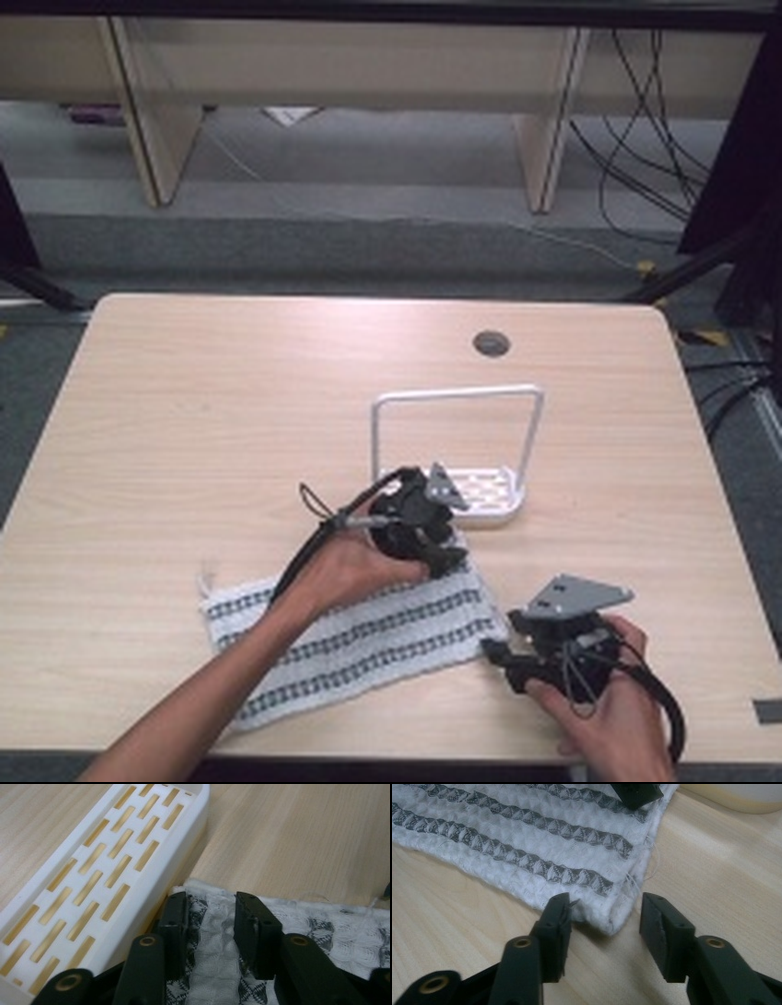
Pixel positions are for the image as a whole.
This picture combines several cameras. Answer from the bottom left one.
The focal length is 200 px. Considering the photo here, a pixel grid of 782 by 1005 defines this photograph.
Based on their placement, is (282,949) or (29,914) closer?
(282,949)

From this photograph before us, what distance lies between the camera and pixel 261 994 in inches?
3.73

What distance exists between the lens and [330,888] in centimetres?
12.2

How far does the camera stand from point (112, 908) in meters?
0.104

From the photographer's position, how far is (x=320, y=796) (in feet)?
0.487

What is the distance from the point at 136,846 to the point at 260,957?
0.090 meters

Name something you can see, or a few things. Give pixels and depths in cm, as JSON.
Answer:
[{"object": "white slotted tray", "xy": [93, 867], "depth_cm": 11.2}]

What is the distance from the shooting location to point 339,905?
0.117 m

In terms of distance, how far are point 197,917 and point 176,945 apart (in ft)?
0.088

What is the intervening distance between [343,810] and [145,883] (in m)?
0.151

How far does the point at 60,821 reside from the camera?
0.138 m

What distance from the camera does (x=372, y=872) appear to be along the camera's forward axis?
0.127m

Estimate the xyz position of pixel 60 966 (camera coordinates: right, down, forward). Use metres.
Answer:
(-0.063, 0.034, 0.093)

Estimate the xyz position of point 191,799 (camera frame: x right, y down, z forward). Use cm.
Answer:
(-0.2, -6.1, 12.9)

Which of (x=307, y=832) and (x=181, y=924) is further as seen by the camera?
(x=307, y=832)

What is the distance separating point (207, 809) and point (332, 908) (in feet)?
0.312

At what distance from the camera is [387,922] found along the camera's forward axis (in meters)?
0.109
